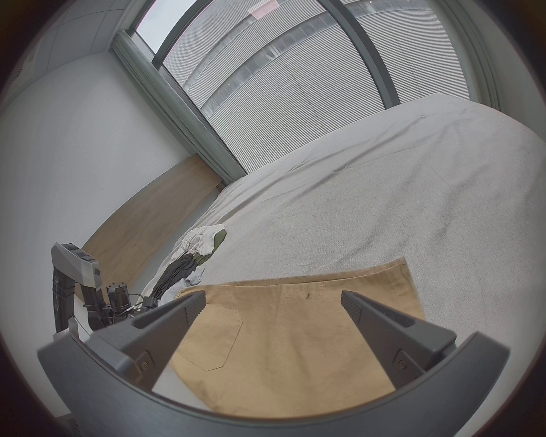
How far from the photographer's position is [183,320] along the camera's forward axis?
0.064 metres

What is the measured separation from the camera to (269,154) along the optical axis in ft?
4.126

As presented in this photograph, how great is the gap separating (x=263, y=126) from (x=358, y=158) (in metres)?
0.983

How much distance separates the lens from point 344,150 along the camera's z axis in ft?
1.662

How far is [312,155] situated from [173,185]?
42.35 inches

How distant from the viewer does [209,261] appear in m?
0.496

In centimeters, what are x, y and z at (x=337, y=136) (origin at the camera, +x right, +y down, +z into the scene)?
(36.2, -46.1, 71.6)

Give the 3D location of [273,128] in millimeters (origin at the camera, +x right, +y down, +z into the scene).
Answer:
(14, -747, 1100)

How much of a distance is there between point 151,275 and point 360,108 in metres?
1.850

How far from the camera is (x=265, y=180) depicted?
824 millimetres

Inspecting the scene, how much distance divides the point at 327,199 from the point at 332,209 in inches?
1.84

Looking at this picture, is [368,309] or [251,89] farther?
[251,89]

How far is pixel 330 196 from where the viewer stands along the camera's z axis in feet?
1.167

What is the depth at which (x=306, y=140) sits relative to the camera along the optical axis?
1083 mm

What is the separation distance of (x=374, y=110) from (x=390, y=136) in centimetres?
70.6

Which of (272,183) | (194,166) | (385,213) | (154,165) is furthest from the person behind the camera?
(194,166)

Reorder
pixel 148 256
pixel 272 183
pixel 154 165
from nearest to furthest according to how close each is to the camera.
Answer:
pixel 272 183, pixel 148 256, pixel 154 165

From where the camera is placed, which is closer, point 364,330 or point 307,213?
point 364,330

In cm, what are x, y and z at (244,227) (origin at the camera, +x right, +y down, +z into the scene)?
(-9.6, 3.0, 51.9)

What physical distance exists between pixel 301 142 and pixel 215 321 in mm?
1244

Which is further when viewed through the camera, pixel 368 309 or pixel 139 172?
pixel 139 172

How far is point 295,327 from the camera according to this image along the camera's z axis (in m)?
0.163

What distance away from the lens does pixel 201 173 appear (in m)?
1.295
